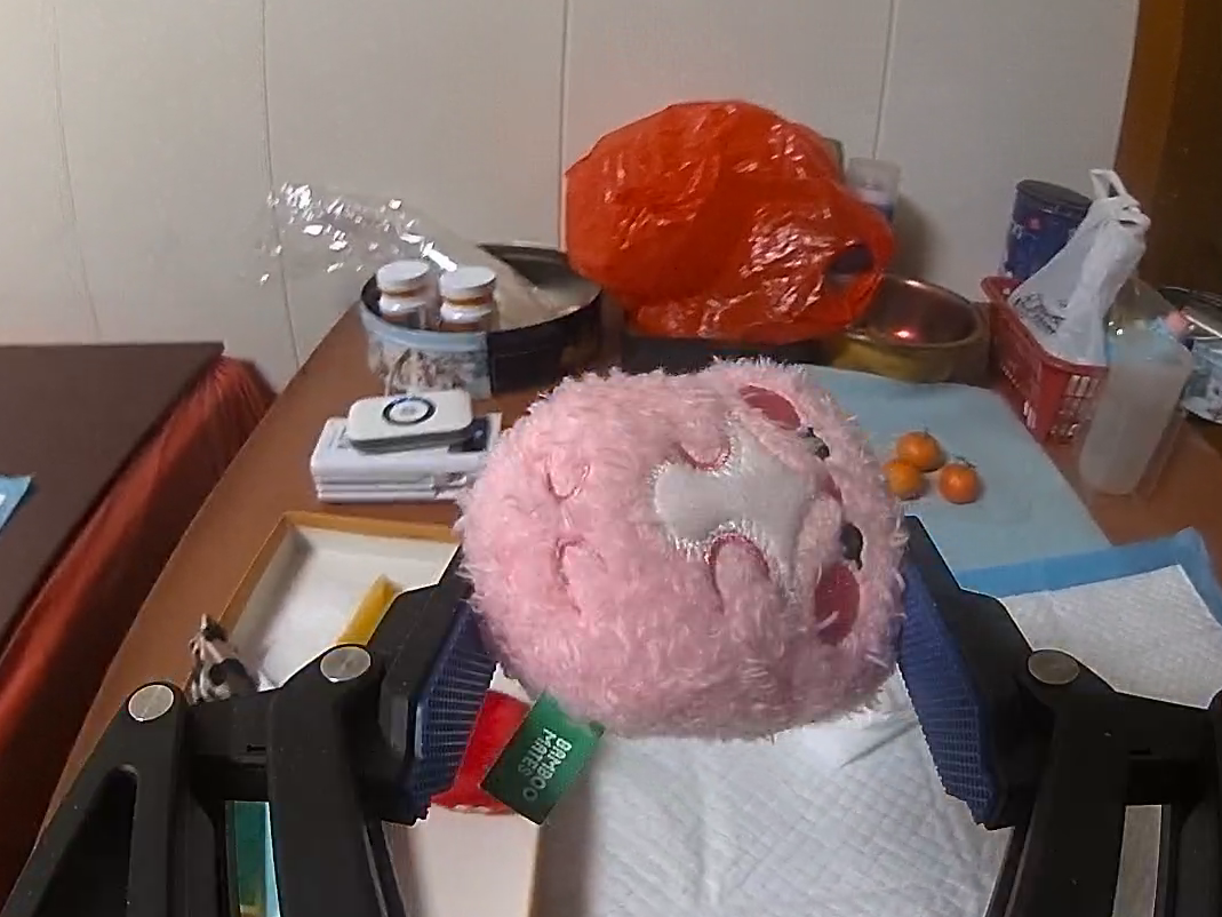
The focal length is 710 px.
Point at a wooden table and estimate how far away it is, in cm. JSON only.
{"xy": [1208, 507], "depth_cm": 53.9}
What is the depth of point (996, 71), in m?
0.82
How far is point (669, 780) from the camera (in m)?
0.32
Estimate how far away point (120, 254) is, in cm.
78.4
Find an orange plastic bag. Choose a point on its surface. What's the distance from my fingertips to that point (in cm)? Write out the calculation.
Where the fingertips would meet: pixel (694, 545), depth ≈ 13.1 cm
Orange plastic bag: pixel (723, 221), depth ≈ 63.8 cm
Ahead = object depth - fingertip depth = 63.8 - 13.1 = 50.7 cm
Right of the fingertips ≈ 2.5 cm
Down from the fingertips ≈ -16.4 cm
Straight-line distance = sqrt(ahead^2 + right^2 + down^2) = sqrt(50.7^2 + 2.5^2 + (-16.4)^2) = 53.3 cm
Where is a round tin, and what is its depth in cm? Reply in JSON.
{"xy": [425, 329], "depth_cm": 63.1}
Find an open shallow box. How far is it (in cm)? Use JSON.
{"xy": [340, 587], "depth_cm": 41.2}
